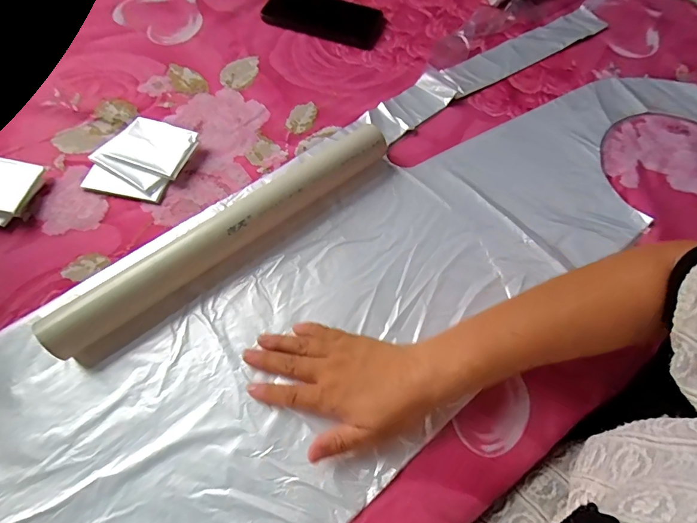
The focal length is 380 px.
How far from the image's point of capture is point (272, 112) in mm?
465

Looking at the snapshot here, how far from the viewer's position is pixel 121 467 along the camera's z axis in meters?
0.29

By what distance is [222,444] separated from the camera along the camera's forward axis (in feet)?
1.01

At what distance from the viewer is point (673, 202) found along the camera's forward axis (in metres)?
0.42

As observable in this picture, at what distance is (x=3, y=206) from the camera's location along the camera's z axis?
0.37 meters

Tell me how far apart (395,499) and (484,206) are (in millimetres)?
289

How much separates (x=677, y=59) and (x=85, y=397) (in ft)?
2.60

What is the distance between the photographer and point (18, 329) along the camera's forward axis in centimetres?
33.5

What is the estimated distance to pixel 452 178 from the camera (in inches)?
16.59

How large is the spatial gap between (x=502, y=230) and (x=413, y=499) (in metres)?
0.26

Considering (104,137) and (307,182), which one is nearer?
(307,182)

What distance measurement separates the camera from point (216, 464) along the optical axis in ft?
0.99

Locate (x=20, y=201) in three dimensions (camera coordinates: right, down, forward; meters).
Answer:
(-0.327, -0.060, 0.382)

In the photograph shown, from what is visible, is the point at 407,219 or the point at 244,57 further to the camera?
the point at 244,57

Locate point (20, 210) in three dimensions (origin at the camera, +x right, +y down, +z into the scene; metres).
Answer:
(-0.327, -0.051, 0.382)

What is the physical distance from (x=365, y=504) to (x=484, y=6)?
2.130 ft

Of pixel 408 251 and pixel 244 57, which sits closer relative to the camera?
pixel 408 251

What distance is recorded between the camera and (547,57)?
1.698 feet

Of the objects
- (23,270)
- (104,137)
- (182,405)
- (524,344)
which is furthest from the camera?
(104,137)

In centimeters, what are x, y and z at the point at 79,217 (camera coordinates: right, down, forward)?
(-27.3, -4.5, 38.9)

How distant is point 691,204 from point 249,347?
19.53 inches

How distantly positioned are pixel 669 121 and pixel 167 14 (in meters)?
0.67

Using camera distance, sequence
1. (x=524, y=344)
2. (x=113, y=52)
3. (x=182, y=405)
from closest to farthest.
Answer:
(x=524, y=344), (x=182, y=405), (x=113, y=52)
